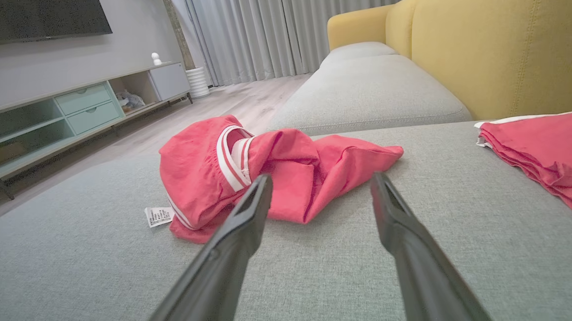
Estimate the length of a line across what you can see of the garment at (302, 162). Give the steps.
True span ≈ 23.8 cm
Edges: (166, 188), (382, 147)
Apparent span = √((382 - 166)² + (188 - 147)²) = 220 px
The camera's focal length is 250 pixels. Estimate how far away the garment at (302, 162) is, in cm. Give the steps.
Depth = focal length · true span / apparent span = 250 · 23.8 / 220 = 27.0 cm
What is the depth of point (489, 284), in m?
0.167
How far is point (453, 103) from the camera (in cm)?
60.3
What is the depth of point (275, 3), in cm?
327.9
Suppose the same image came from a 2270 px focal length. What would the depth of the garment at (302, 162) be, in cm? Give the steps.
Depth = focal length · true span / apparent span = 2270 · 23.8 / 220 = 245.6 cm
